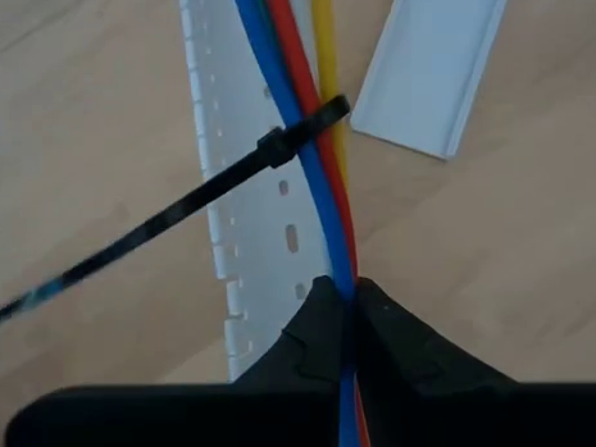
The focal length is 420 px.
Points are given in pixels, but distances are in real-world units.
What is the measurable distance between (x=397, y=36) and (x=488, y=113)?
0.058m

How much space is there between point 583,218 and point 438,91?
0.088 meters

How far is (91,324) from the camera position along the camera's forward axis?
0.634ft

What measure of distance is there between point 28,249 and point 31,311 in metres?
0.030

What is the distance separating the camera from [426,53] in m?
0.200

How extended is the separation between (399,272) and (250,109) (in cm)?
10.6

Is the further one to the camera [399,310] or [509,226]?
[509,226]

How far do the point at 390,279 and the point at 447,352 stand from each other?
0.122 m

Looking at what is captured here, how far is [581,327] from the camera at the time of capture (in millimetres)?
177

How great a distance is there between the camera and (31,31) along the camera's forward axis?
217mm

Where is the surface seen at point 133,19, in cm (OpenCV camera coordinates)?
(-8.3, -10.4, 21.3)

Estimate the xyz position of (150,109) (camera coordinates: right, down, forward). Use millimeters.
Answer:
(-72, -56, 206)

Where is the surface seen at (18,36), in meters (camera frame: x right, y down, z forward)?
(-0.144, -0.097, 0.218)

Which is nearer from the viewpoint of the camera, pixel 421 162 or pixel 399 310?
pixel 399 310

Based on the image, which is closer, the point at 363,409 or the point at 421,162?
the point at 363,409

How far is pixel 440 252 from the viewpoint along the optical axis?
0.187 metres

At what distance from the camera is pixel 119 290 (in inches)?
7.69

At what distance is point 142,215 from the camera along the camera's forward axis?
199 millimetres

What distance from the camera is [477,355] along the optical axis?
17.9 centimetres

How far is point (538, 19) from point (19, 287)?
0.283 m

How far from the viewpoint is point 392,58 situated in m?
0.200
